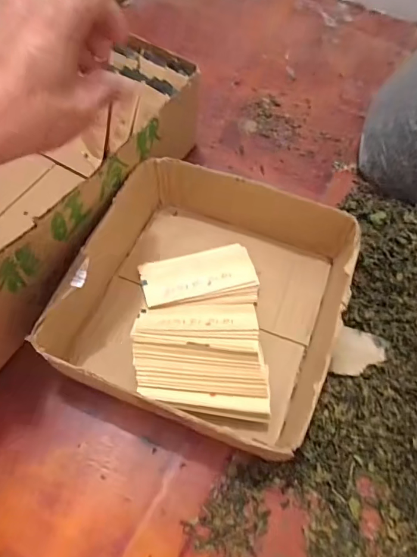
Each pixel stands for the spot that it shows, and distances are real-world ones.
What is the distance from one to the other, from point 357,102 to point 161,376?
0.47 metres

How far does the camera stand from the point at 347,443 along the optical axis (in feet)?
1.13

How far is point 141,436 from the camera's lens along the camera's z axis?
356mm

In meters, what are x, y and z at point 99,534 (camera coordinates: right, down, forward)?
(-0.088, 0.206, 0.322)

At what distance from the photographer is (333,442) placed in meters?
0.34

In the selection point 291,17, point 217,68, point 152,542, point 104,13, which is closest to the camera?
point 104,13

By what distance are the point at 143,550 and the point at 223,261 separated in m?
0.26

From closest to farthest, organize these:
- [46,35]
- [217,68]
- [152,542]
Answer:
[46,35] → [152,542] → [217,68]

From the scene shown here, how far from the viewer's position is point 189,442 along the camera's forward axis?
354 mm

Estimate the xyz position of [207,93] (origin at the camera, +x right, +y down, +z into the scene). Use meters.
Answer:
(-0.002, -0.258, 0.560)

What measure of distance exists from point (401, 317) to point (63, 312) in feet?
1.02

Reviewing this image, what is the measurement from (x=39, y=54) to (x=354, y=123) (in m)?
0.44

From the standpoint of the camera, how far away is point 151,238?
1.439ft

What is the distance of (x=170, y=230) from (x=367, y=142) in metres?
0.26

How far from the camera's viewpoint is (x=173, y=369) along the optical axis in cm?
34.4

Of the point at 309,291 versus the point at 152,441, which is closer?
the point at 152,441

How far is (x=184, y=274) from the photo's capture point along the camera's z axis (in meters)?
0.40

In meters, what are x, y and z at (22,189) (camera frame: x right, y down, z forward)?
(-0.213, -0.102, 0.459)

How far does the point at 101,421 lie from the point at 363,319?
0.859 feet

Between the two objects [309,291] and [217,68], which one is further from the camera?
[217,68]

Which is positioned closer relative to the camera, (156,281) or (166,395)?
(166,395)

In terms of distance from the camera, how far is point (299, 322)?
0.40 metres

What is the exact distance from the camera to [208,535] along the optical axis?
0.32 m
